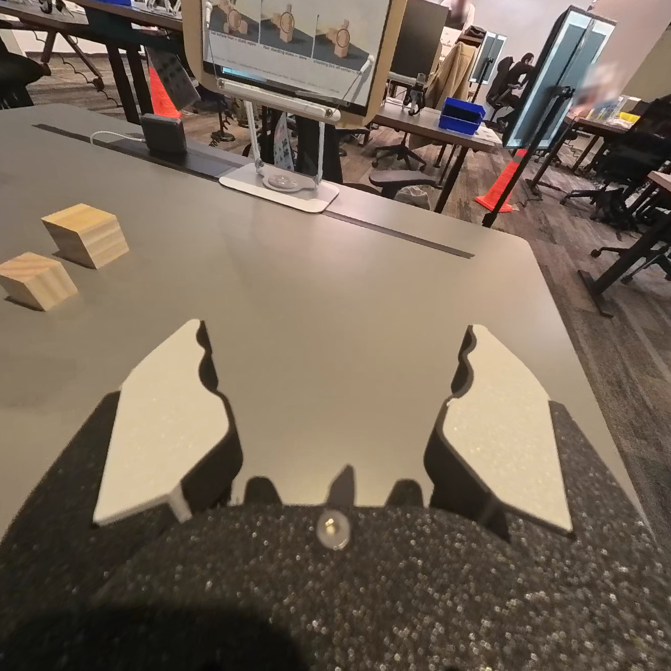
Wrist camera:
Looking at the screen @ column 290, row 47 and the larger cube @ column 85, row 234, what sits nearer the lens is the larger cube.
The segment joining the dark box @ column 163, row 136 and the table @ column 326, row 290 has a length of 548 millimeters.
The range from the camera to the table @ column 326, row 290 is 402 millimeters.
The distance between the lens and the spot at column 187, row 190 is 530 millimeters.
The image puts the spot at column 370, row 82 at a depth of 438 millimeters.
